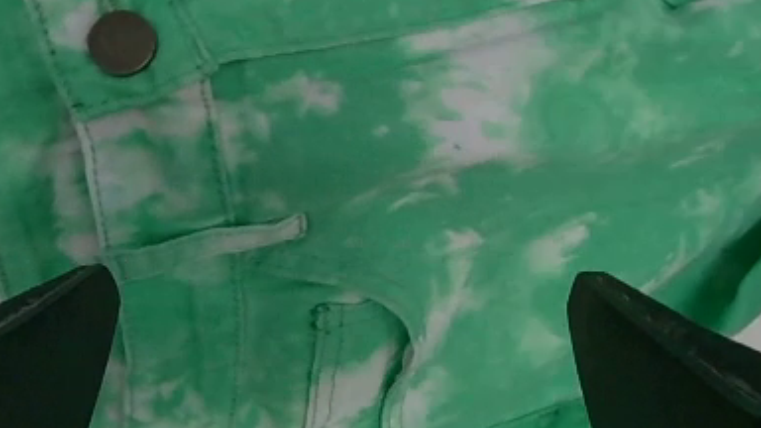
Q1. Give me the position of the button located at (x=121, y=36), taking the gripper's closed fingertip point as the reference, in centimeters along the camera axes (x right, y down, z forward).
A1. -6.1, -6.0, 5.7

